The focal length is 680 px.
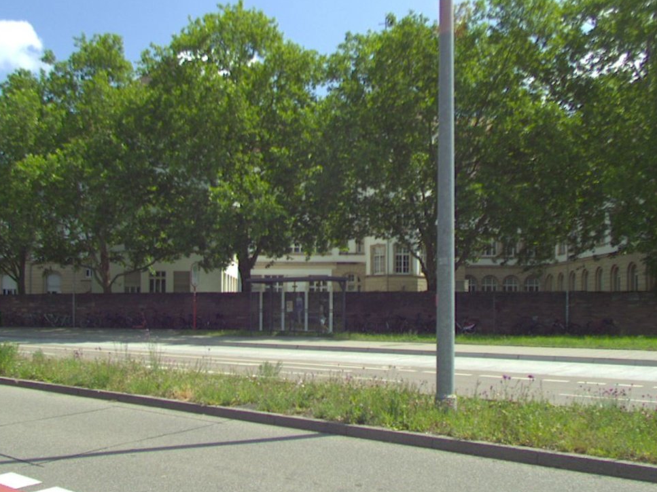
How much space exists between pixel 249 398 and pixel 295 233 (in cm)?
3275

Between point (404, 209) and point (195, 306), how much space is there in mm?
11627

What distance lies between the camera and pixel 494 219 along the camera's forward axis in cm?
3394

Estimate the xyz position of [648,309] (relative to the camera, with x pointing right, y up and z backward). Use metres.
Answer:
(15.72, -3.15, -35.22)

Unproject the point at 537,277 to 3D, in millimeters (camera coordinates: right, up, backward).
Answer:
(21626, -3335, -73391)

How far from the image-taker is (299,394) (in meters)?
8.72

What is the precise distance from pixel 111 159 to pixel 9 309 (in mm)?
16819

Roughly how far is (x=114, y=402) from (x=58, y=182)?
28.0m

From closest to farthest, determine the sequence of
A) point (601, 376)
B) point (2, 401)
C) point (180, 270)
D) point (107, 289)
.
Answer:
point (2, 401), point (601, 376), point (107, 289), point (180, 270)

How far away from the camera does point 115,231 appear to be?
4369 centimetres

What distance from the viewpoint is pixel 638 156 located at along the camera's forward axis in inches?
1267

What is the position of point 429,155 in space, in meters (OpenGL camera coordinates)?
(5.62, 4.96, -39.71)

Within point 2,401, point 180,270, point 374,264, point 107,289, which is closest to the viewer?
point 2,401

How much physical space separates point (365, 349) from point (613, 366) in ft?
25.5

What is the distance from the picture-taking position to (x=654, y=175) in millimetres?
36680

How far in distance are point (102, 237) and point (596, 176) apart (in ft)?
95.7

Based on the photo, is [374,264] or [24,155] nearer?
[24,155]

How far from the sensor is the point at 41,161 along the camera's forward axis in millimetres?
35899

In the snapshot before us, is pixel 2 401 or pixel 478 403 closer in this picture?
pixel 478 403

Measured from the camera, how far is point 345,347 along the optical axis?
78.7 feet

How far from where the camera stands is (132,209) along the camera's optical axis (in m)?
34.6

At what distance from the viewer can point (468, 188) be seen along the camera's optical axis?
30.1m

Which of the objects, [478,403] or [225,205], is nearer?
[478,403]
